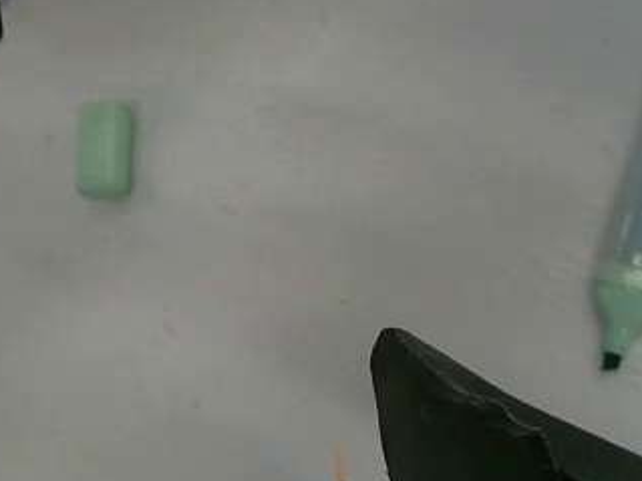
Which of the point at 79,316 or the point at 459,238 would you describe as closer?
the point at 459,238

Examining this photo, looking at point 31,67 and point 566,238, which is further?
point 31,67

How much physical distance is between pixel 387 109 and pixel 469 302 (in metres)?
0.077

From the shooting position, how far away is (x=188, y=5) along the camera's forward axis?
1.113 ft

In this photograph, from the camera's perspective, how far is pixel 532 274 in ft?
0.893

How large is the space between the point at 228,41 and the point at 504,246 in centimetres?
14.1

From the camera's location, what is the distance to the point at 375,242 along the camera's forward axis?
29.3cm

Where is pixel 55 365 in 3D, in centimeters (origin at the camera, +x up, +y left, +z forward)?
(-5.5, 11.7, 33.4)

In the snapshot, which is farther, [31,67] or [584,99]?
[31,67]

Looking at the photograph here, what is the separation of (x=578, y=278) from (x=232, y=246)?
0.126 metres

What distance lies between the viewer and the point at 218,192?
0.319 metres

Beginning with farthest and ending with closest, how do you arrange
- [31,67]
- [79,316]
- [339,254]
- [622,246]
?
[31,67]
[79,316]
[339,254]
[622,246]

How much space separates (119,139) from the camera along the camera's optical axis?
1.064ft

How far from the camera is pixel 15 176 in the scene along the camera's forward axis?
0.359 metres

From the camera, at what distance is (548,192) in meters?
0.275

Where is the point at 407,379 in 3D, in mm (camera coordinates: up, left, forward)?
(-23, -14, 133)

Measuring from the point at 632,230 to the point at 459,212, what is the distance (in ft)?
0.181

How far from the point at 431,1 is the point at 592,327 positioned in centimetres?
12.9

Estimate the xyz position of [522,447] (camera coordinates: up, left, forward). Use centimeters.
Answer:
(-2.4, -2.3, 9.3)

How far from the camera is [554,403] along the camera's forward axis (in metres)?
0.264

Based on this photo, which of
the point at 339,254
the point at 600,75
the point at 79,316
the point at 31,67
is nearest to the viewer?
the point at 600,75

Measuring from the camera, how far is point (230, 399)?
0.302m

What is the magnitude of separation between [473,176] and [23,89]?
218 millimetres
